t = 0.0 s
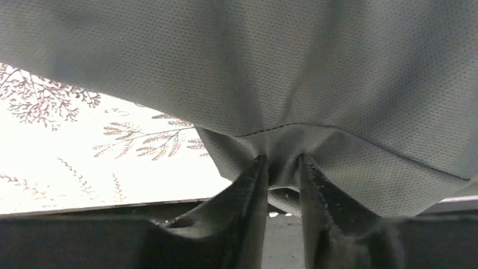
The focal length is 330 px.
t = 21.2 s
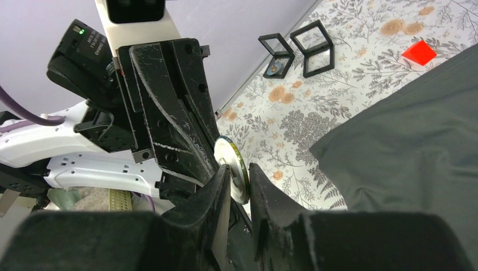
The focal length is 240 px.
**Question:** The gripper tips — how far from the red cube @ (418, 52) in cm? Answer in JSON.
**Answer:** {"answer_cm": 41.9}

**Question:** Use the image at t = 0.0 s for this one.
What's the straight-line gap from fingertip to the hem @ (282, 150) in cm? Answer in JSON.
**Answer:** {"answer_cm": 1.0}

